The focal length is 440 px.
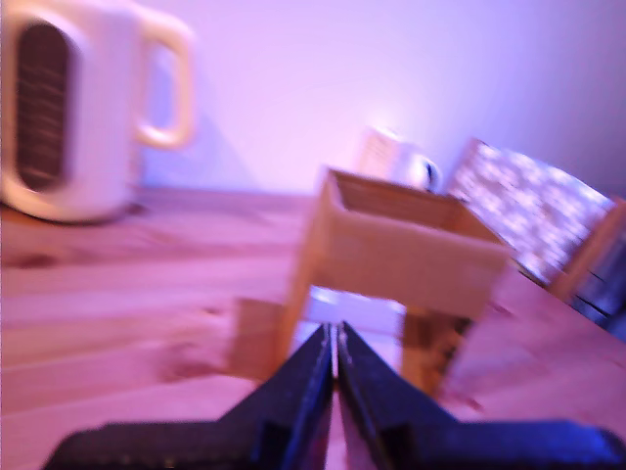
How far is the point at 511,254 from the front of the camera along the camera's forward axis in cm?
35.7

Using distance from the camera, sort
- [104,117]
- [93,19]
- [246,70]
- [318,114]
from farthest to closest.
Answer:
[318,114] → [246,70] → [104,117] → [93,19]

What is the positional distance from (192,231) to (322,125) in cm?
34.1

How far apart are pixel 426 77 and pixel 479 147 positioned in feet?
0.59

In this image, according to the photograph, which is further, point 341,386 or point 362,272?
point 362,272

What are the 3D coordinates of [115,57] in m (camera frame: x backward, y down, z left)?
(-0.458, -0.187, 0.206)

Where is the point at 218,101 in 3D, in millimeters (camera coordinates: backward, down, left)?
(-693, -215, 152)

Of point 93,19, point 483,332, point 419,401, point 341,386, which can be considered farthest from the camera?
point 483,332

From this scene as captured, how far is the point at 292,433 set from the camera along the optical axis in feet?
0.22

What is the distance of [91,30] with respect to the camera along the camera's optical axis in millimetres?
432

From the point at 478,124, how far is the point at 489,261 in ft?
2.33

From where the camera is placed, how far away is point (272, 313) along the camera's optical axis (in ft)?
1.55

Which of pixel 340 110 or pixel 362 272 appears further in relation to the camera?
pixel 340 110

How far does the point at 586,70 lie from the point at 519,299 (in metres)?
0.71

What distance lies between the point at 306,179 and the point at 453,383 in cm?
49.5

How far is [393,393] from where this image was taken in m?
0.09

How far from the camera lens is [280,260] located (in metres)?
0.58

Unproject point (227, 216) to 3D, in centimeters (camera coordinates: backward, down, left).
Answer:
(-64.9, -3.2, 13.0)

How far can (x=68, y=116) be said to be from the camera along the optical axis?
463mm

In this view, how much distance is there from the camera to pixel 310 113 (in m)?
0.78

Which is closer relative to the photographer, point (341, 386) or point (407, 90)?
point (341, 386)

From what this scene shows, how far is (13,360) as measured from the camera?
337 millimetres

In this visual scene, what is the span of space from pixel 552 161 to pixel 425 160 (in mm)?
533
